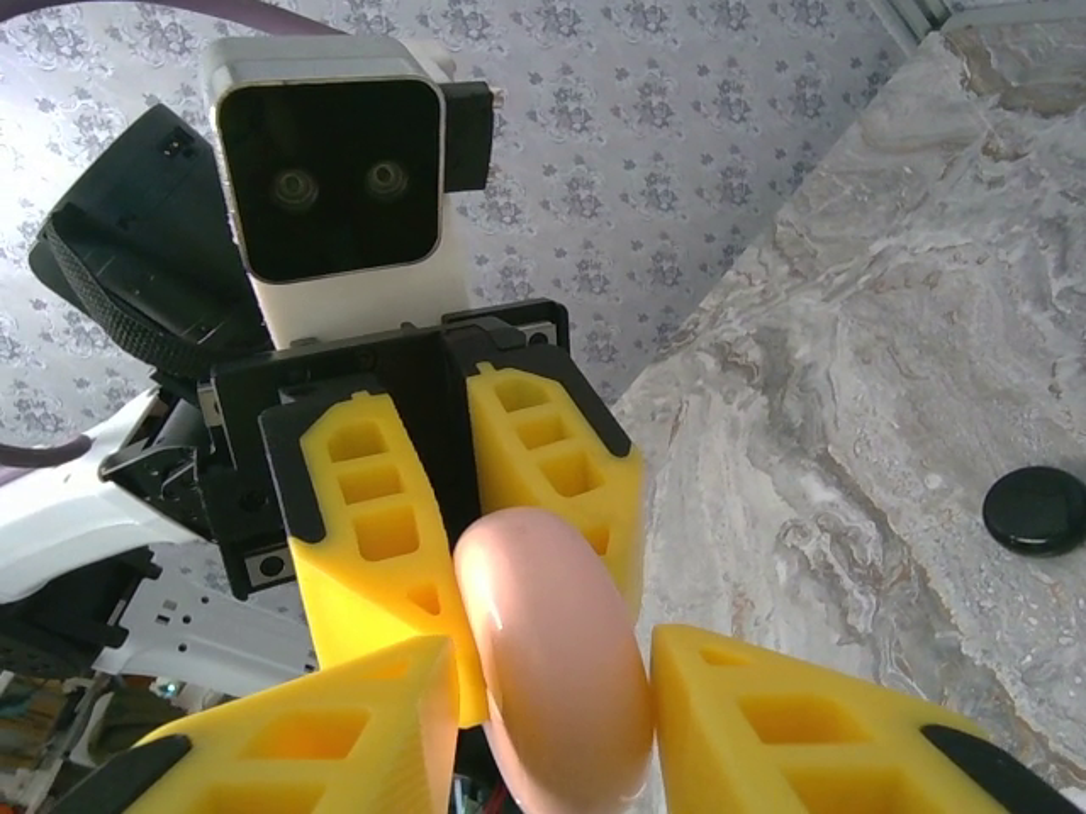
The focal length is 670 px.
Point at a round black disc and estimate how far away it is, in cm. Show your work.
Position in the image: (1035, 507)
Endpoints: (1034, 467), (1034, 555)
Size in the image = 555 - 467 = 88 px
Real size ~ 4.6 cm
Distance from the camera = focal length * real size / size in the image = 670 * 4.6 / 88 = 35.0 cm
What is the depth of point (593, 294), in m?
0.740
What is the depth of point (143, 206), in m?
0.209
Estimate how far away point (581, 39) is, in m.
0.624
